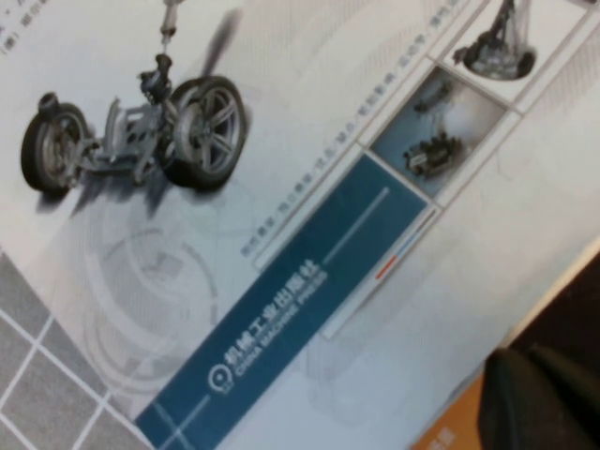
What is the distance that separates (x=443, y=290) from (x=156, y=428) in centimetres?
9.6

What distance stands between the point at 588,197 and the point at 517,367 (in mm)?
59

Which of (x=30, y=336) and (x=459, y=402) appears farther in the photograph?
(x=30, y=336)

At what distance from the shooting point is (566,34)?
0.488 ft

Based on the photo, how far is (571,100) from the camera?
14.6 cm

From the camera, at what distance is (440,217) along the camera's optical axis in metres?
0.152

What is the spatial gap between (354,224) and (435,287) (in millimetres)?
28

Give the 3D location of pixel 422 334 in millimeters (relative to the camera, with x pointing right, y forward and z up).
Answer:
(33, 149, -25)

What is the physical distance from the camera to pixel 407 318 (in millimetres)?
151

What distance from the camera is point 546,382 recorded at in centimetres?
9.9

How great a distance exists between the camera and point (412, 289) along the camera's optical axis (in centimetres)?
15.2

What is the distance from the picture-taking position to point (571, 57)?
14.7cm

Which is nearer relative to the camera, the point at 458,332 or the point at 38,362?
the point at 458,332

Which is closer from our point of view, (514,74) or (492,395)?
(492,395)

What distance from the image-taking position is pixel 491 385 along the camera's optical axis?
11.2cm

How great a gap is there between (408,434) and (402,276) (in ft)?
0.133

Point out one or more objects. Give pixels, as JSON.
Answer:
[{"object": "cover", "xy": [282, 141]}]

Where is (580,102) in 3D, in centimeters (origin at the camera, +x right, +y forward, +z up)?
(7.2, 14.5, 3.4)
